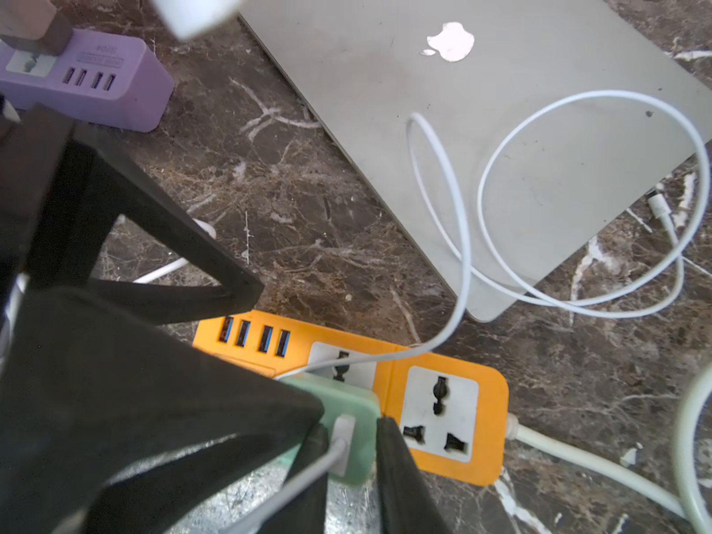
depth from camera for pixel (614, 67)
Around 8.0 in.
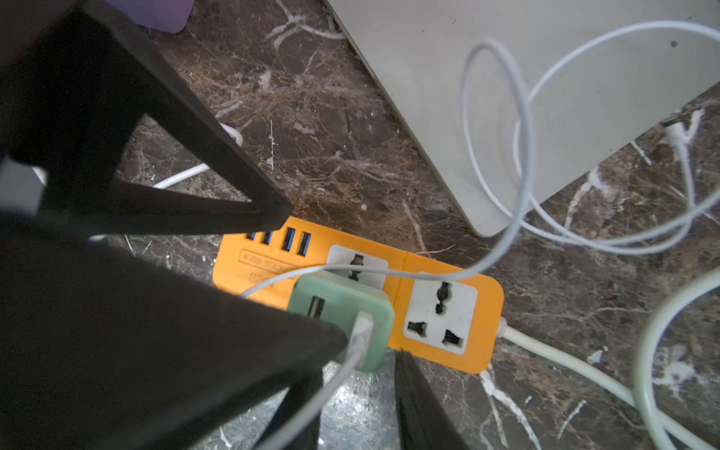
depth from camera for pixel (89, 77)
Around 2.5 in.
